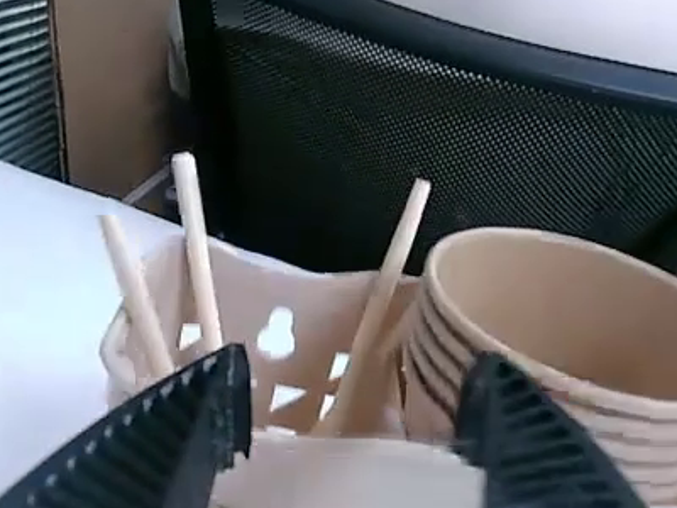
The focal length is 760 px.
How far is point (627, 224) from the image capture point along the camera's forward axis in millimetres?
616

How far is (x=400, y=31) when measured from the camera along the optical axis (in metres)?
0.52

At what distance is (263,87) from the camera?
63.6 centimetres

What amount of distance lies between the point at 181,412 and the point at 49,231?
15.91 inches

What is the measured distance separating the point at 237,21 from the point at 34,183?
20.4 centimetres

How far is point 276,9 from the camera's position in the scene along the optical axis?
0.57 m

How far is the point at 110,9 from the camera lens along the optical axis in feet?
3.92

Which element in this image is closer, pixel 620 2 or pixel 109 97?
pixel 620 2

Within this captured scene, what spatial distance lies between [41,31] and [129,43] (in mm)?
163

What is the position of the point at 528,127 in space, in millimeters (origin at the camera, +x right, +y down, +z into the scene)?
(135, -90, 552)

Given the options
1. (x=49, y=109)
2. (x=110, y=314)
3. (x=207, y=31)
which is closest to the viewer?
(x=110, y=314)

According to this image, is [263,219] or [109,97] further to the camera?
[109,97]

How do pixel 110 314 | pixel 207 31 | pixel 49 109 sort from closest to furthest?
pixel 110 314
pixel 207 31
pixel 49 109

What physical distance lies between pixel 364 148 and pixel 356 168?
25 millimetres

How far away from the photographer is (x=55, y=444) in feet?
1.13

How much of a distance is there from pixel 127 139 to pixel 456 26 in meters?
0.96

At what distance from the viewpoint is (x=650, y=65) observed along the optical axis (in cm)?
52.3

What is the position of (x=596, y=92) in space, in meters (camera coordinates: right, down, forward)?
(0.165, -0.104, 0.502)

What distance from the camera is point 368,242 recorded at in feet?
2.29

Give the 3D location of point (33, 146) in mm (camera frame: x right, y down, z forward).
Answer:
(-494, -174, 1205)

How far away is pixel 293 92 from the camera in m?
0.62

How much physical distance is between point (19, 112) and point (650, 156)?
95.2 centimetres

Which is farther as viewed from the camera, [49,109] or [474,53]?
[49,109]
